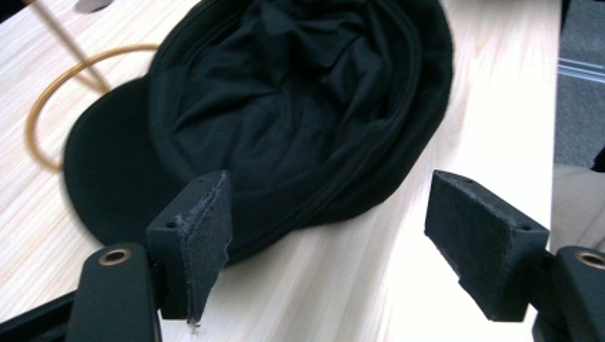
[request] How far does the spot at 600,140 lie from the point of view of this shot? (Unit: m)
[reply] 1.019 m.
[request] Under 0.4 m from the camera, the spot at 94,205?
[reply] Yep.
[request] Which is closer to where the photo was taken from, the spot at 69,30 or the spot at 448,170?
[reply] The spot at 448,170.
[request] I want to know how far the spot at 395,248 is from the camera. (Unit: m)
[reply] 0.201 m.
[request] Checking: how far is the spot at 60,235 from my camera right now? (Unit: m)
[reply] 0.224 m.
